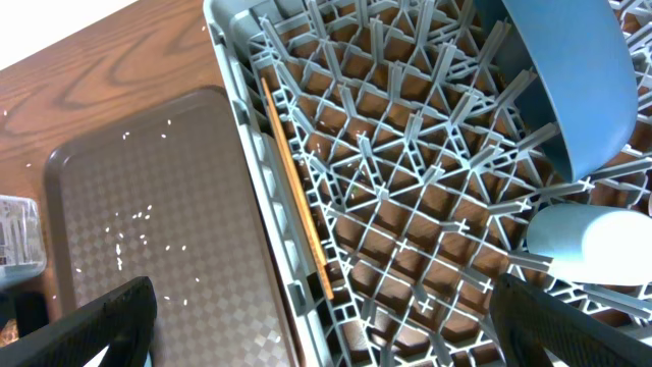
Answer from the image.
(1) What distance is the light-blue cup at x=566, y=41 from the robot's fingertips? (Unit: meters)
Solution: 0.203 meters
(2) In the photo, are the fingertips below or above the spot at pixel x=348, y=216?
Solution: below
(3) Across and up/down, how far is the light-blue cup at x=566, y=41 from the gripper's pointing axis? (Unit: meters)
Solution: right by 0.139 meters; up by 0.066 meters
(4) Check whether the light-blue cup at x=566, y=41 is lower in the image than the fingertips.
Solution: no
